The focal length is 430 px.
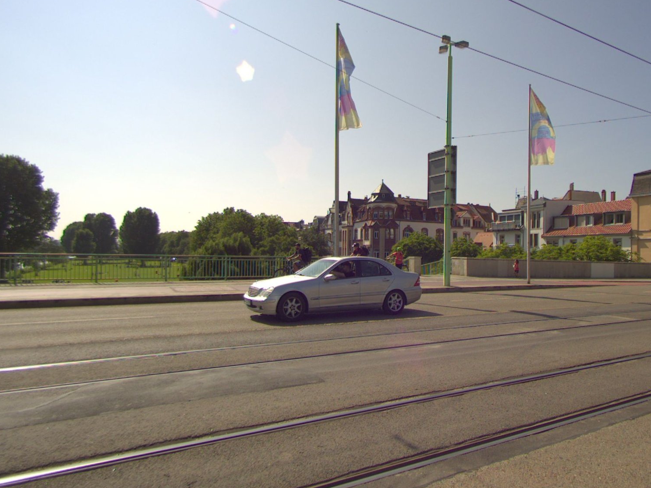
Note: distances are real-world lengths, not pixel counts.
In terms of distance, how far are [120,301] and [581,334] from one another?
1159 centimetres

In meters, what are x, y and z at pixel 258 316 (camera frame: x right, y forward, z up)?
(-1.43, 9.39, -1.50)

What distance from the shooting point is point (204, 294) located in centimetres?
1394

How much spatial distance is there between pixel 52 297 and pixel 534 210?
58.9 metres

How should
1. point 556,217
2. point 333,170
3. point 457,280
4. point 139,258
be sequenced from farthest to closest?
point 556,217 > point 457,280 > point 139,258 > point 333,170

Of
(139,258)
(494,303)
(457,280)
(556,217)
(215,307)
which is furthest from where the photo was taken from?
(556,217)

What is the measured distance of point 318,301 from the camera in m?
9.62

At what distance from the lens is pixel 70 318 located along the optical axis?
9.31m

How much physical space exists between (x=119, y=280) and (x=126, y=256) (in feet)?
3.50

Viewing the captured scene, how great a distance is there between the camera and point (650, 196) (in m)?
42.6

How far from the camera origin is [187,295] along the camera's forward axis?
1366 centimetres

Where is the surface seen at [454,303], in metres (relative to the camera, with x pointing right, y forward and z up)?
(3.77, 12.21, -1.67)

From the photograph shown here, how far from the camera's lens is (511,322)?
27.9 ft

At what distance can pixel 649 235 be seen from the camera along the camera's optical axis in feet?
140

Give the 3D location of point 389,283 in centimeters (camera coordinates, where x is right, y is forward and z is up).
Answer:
(161, 1047, -93)

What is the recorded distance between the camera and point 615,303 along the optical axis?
464 inches

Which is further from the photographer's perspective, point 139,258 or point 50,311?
point 139,258

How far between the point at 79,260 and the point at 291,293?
1116cm

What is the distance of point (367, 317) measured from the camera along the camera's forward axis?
350 inches

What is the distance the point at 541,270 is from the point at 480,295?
1577 cm

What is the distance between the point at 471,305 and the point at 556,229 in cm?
4995

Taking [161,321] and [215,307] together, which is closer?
[161,321]

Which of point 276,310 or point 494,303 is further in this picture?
point 494,303
